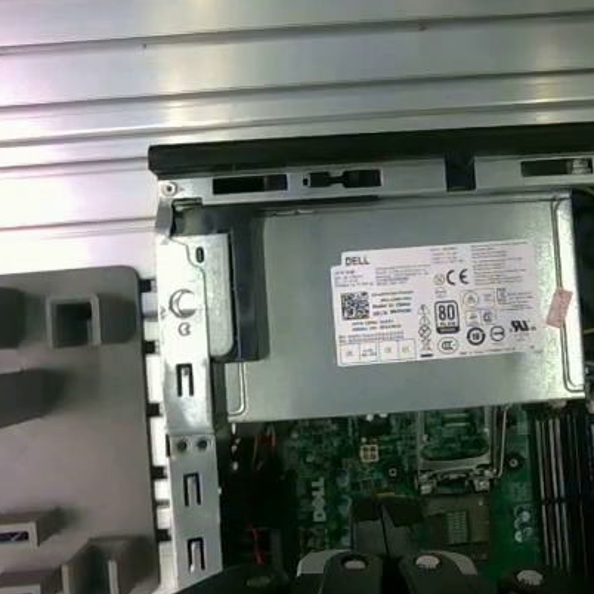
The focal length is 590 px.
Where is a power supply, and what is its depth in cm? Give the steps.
Position in the image: (408, 306)
Edges: (264, 314), (565, 294)
Size in the image = √((565 − 264)² + (314 − 294)²) = 302 px
Physical size ≈ 11.3 cm
Distance = focal length × physical size ÷ size in the image = 590 × 11.3 ÷ 302 = 22.1 cm
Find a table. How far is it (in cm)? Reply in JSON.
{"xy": [318, 25], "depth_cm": 38.6}
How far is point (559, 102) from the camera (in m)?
0.388
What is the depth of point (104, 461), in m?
0.364
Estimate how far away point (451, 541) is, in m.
0.355
